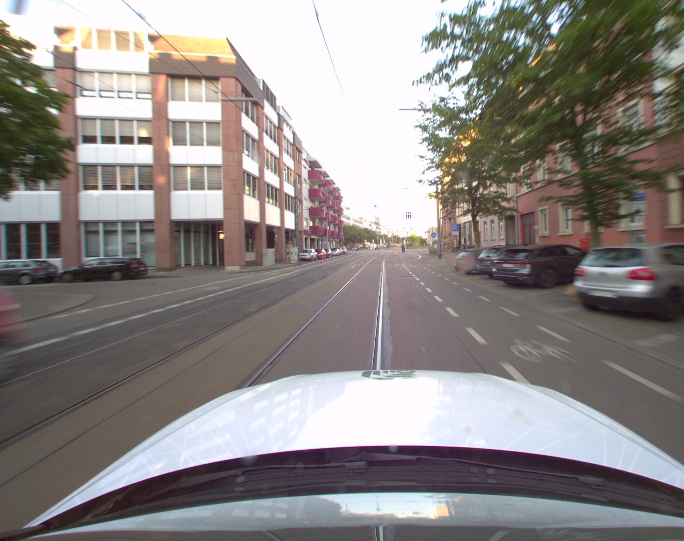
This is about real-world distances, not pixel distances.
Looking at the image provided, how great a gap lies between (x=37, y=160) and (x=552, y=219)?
83.6 feet

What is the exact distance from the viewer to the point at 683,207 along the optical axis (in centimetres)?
1013

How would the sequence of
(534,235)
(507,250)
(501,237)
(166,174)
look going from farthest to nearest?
1. (501,237)
2. (166,174)
3. (534,235)
4. (507,250)

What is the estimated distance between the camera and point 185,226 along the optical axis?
29.2 meters

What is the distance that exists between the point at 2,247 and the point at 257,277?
22569 mm

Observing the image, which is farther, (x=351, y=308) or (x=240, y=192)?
(x=240, y=192)

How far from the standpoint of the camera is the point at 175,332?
6769 millimetres

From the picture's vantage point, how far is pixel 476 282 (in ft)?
43.5

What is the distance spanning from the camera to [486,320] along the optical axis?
6484 millimetres

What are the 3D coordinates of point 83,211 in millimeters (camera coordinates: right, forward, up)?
(-18189, 25929, 4258)

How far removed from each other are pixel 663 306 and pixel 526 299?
3.38 metres

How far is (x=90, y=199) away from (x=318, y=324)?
87.2ft

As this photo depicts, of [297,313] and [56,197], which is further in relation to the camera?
[56,197]

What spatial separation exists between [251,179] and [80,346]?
2521cm

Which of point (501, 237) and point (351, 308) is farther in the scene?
point (501, 237)

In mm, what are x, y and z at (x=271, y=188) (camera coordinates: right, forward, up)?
(-7062, 34695, 8332)

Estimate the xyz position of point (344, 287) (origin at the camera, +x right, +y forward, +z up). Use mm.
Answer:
(146, 12700, -598)

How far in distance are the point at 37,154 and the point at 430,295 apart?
16303 millimetres

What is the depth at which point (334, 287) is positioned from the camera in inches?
506

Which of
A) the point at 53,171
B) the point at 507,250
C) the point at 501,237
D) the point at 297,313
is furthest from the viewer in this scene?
the point at 501,237

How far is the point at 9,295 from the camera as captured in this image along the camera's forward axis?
4.73 metres

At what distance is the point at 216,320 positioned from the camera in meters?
7.71

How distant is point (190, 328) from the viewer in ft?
23.0
